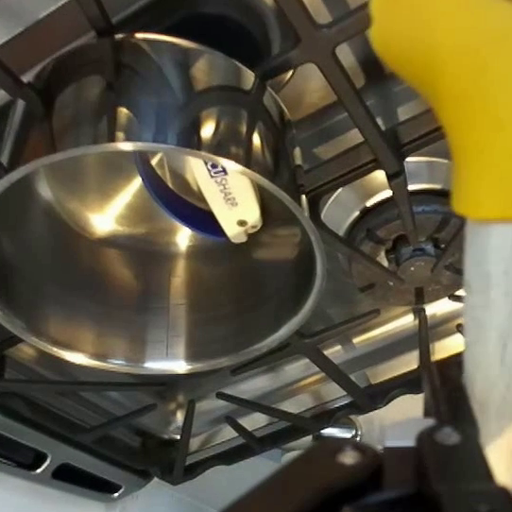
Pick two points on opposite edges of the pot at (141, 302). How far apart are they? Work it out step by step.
Real size ≈ 15.4 cm
Edges: (21, 338), (76, 47)
Size in the image = √((76 − 21)² + (338 − 47)²) = 296 px
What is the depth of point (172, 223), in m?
0.440
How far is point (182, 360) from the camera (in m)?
0.432
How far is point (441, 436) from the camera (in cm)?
12.5
